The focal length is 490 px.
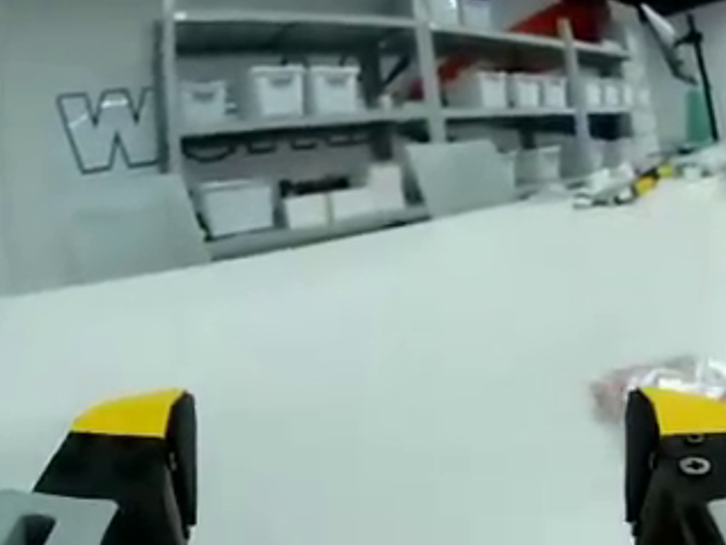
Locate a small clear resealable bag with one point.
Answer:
(679, 383)

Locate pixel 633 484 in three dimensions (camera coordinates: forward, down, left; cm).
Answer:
(8.7, 4.9, -5.6)

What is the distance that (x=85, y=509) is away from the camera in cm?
6.9

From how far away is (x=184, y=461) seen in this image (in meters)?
0.101

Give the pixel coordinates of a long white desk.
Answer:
(356,392)

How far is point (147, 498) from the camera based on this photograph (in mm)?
76

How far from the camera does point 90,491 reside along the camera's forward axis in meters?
0.074

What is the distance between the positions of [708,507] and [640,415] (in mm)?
41

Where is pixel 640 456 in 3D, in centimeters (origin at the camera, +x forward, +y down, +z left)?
(8.7, 4.2, -5.8)

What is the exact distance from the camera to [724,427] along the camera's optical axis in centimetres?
7.7

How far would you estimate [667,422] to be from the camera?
0.084m

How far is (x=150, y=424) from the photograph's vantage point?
9.9 cm

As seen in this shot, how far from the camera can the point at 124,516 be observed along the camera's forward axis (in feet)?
0.231

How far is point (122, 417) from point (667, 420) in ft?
0.390
